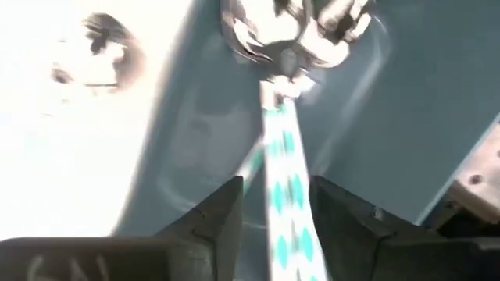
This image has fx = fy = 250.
If I wanted my jaws lined up with the white-and-teal patterned handle at [283, 156], how far would I slide sideways?
=> 0.9cm right
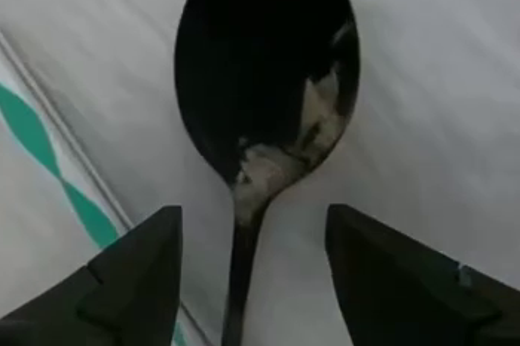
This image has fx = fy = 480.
If I wanted my jaws lined up with the teal-and-white striped handle, how far would I slide sideways?
A: 5.3cm left
B: 5.3cm right
=> A
